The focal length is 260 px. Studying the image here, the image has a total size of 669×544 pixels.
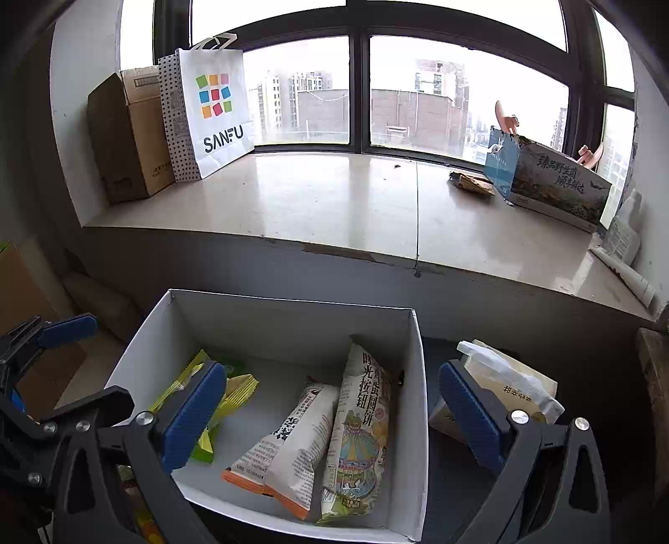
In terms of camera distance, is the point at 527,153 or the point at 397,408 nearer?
the point at 397,408

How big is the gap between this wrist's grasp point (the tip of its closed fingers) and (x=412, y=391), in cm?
12.1

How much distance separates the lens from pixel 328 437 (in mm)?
215

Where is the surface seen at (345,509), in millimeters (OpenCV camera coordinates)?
(13, 183, 156)

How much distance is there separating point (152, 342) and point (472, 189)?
0.625 meters

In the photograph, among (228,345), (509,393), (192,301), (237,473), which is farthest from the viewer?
(228,345)

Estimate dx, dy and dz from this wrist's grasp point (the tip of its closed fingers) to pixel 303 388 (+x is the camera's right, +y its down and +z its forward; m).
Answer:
(-0.033, 0.086, 0.173)

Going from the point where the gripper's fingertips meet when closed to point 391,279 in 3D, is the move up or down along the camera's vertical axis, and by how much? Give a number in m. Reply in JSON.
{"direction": "up", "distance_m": 0.049}

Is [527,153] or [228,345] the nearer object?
[228,345]

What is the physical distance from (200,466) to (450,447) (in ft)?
0.961

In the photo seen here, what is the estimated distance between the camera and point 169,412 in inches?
2.66

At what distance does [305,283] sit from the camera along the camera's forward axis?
36.0 centimetres

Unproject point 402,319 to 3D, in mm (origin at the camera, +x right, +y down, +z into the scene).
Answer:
(72, 30, 248)

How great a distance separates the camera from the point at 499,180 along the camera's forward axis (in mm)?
490

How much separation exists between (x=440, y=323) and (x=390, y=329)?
120 mm

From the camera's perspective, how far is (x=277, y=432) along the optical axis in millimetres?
205

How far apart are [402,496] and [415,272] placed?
24.2cm

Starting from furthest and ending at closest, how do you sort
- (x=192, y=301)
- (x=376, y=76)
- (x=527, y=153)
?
(x=376, y=76) > (x=527, y=153) > (x=192, y=301)

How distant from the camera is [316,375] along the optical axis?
31.3cm

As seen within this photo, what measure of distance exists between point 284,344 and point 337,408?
0.105 m

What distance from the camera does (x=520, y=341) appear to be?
0.303 metres

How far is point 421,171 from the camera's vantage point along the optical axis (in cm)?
57.5

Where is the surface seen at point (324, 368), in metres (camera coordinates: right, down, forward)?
(-0.007, 0.101, 0.318)

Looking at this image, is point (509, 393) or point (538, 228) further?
point (538, 228)

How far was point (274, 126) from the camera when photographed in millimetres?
761

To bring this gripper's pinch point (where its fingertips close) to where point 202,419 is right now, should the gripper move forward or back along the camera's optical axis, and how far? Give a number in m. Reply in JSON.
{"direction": "back", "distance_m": 0.048}

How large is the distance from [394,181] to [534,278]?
13.84 inches
